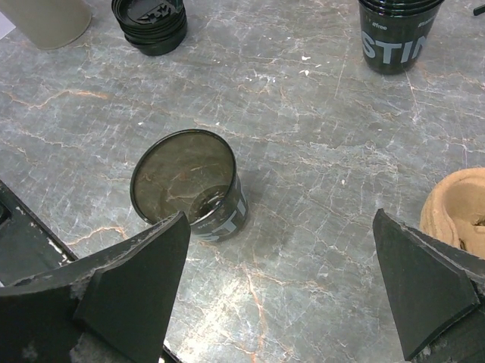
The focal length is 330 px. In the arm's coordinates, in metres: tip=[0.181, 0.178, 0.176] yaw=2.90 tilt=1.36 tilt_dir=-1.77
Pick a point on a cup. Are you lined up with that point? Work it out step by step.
Cup: pixel (186, 181)
Spot straight below the gripper: (312, 283)
Gap right in the image ≈ -0.114 m
Gap up in the image ≈ 0.089 m
Image right, in the arm's axes = (cos(yaw), sin(yaw)) = (cos(2.90), sin(2.90)) = (-0.971, 0.239)
Image up, in the arm's axes = (-sin(yaw), cos(yaw)) = (-0.239, -0.971)
Move = gap right × image right + gap up × image up = -0.114 × (-0.971, 0.239) + 0.089 × (-0.239, -0.971) = (0.089, -0.114) m
Target = tip + move = (0.181, 0.178) + (0.089, -0.114) = (0.270, 0.064) m
Distance to move = √(0.089² + (-0.114)²) = 0.145 m
Lined up (within 0.02 m)? 0.145 ≥ 0.02, so no
